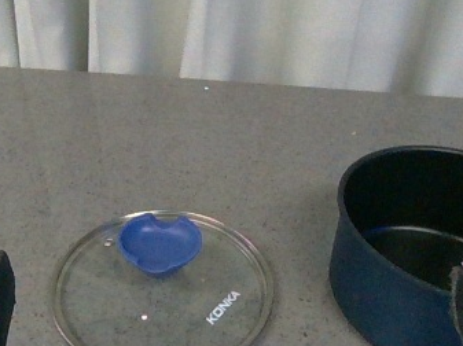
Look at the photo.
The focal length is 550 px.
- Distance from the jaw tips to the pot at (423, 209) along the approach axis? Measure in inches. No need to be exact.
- Roughly 12 inches
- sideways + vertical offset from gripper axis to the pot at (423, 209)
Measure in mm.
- 201 millimetres right, 199 millimetres down
